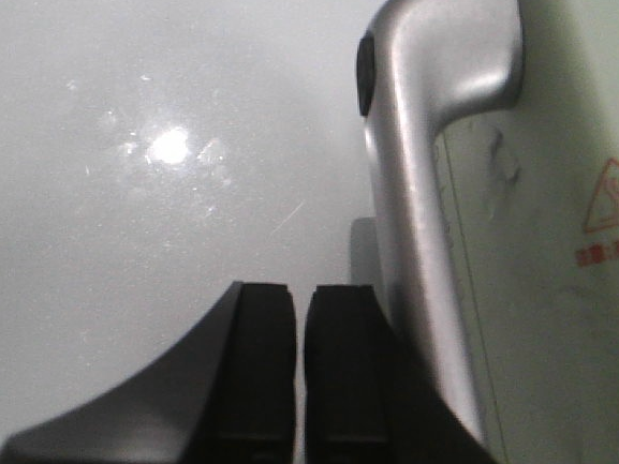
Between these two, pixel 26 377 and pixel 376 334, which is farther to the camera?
pixel 26 377

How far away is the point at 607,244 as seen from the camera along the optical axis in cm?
10.7

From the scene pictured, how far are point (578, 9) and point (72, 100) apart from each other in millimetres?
318

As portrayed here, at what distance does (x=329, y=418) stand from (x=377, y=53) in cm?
8.8

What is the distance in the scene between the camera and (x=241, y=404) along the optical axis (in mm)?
80

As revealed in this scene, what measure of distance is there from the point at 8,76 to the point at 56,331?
6.77 inches

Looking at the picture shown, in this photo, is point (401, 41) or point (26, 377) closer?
point (401, 41)

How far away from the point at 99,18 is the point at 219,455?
373mm

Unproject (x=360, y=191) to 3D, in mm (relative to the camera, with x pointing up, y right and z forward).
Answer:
(29, 36, 370)

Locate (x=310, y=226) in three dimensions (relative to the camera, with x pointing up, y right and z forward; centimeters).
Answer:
(0.4, 0.1, 35.3)

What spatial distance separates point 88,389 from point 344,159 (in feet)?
0.710

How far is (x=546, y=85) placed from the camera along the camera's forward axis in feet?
0.398

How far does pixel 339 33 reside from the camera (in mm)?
411

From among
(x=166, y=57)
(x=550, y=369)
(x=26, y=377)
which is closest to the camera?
(x=550, y=369)

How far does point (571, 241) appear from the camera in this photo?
4.57 inches

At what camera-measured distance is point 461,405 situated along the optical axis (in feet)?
0.338

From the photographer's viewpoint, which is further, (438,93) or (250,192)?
(250,192)

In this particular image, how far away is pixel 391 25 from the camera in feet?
0.419

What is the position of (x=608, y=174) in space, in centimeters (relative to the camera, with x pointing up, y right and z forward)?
(1.2, 6.1, 10.7)

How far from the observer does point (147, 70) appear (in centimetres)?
36.5

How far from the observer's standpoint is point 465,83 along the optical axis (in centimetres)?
12.8

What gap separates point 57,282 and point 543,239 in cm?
27.3

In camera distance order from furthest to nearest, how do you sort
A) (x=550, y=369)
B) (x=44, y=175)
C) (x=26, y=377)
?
(x=44, y=175), (x=26, y=377), (x=550, y=369)
